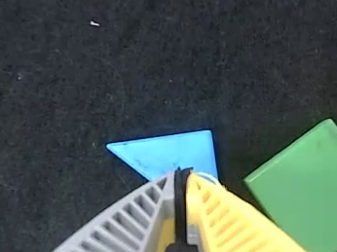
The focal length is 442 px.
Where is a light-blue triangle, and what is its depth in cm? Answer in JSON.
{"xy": [169, 155], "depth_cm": 14.1}
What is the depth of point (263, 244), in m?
0.095
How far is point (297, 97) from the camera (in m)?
0.152
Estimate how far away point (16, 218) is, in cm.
14.4
